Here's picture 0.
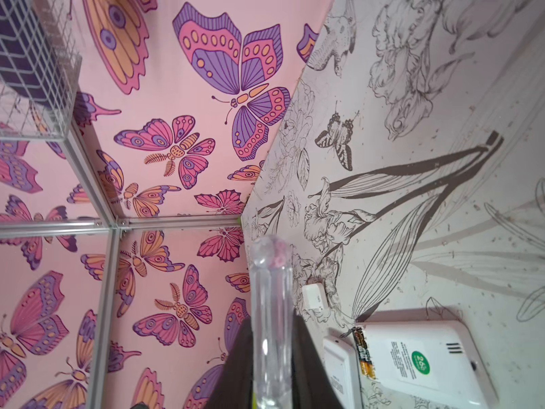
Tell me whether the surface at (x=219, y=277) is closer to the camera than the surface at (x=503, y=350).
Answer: Nope
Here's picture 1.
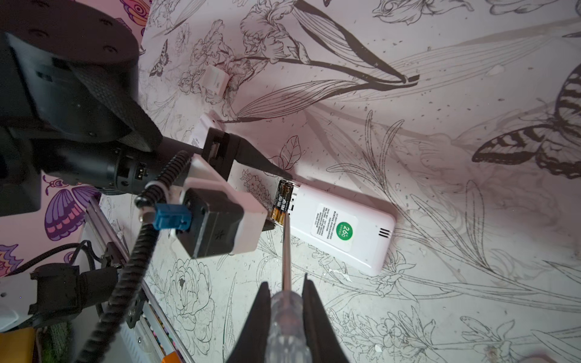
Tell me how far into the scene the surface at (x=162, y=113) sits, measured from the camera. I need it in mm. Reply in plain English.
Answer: Around 435 mm.
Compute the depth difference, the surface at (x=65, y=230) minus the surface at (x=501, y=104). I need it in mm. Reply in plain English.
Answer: 439 mm farther.
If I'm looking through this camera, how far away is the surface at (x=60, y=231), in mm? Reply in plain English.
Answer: The depth is 589 mm.
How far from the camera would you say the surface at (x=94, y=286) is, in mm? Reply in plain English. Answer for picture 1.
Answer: 392 mm.
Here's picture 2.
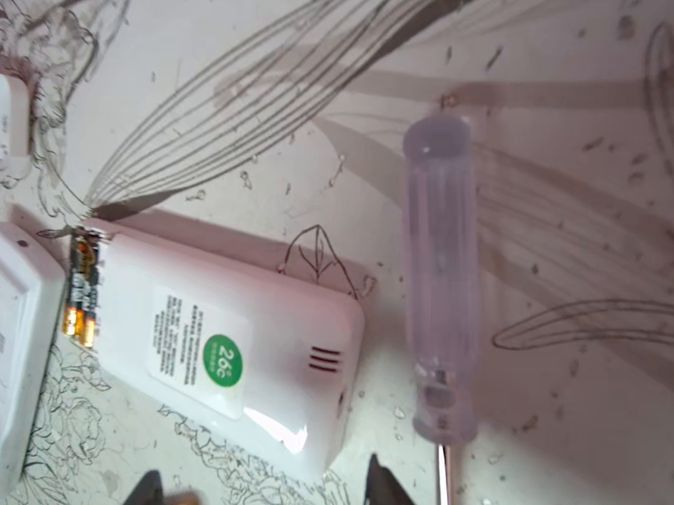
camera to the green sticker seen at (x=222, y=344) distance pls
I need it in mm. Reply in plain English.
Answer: Roughly 125 mm from the viewpoint.
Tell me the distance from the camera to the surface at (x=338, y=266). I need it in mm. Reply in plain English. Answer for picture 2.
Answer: Depth: 129 mm.
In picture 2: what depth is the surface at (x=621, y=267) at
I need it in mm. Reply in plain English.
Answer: Roughly 105 mm.
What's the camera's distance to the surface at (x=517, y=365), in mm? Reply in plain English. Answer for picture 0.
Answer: It's roughly 153 mm from the lens.
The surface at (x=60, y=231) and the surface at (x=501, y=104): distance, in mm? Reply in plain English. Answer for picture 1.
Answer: My estimate is 944 mm.
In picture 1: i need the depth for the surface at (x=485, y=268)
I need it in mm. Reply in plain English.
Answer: Approximately 153 mm.
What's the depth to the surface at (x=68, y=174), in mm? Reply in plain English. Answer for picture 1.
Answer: Its depth is about 159 mm.
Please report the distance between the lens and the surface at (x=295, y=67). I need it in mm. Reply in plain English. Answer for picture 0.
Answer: Somewhere near 424 mm.
